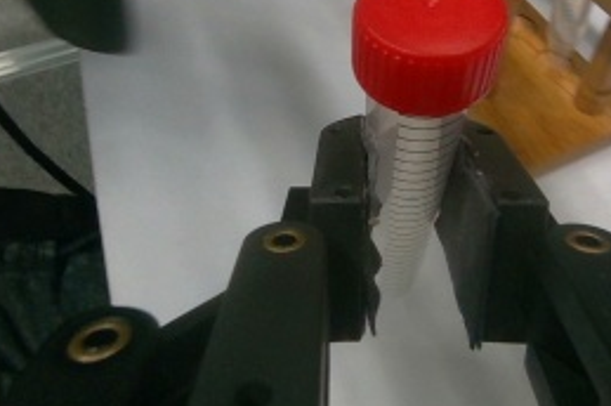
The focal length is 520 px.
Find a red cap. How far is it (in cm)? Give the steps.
Position in the image: (430, 12)
Edge pixels: (355, 38), (503, 38)
Apparent span = 503 − 355 = 148 px
Physical span ≈ 1.6 cm
Distance = focal length × physical span ÷ apparent span = 520 × 1.6 ÷ 148 = 5.6 cm
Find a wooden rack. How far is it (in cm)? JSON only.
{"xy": [555, 109], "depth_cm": 23.6}
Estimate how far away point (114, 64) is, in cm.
28.4
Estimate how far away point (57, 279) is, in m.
0.29
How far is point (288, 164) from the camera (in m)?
0.24
